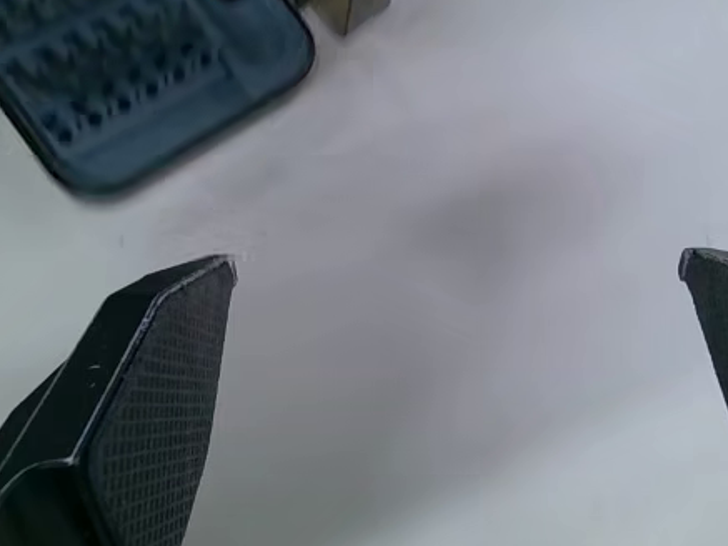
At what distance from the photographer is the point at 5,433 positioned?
61mm

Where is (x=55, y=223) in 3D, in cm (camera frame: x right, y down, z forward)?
(-7.5, -1.2, 15.8)

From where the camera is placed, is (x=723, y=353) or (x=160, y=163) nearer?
(x=723, y=353)

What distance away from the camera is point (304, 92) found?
0.182 metres

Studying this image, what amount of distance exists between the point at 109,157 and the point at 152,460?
108 millimetres

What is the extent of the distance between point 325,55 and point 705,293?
0.414ft

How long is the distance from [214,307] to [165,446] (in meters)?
0.026

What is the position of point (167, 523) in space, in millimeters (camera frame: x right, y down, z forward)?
(-22, 28, 74)

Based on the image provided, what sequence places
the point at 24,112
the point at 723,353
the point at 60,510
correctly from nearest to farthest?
the point at 60,510 < the point at 723,353 < the point at 24,112

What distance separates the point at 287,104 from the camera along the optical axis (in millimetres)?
181

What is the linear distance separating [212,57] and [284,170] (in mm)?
35

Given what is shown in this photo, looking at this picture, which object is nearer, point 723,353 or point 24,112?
point 723,353

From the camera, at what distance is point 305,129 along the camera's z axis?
0.181 meters

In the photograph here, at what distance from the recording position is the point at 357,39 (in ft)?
0.616

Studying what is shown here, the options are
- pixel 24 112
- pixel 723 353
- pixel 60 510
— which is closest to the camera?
pixel 60 510

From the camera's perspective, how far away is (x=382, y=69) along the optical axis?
188 mm

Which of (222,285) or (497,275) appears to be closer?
(222,285)

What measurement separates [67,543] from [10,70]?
13.1cm

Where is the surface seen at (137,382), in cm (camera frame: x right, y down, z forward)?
(-2.3, 1.1, 6.7)

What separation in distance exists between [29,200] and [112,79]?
1.42 inches

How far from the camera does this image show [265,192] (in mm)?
174

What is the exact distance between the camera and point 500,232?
0.595ft

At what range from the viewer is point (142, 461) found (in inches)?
2.69
